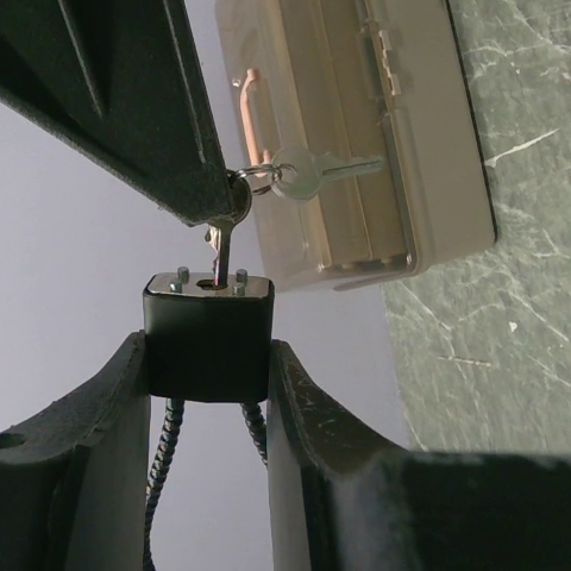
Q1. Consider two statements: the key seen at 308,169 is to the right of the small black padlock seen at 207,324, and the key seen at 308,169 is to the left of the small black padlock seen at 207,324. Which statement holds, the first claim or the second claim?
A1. the first claim

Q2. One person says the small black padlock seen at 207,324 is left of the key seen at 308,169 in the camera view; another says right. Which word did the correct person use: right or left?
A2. left

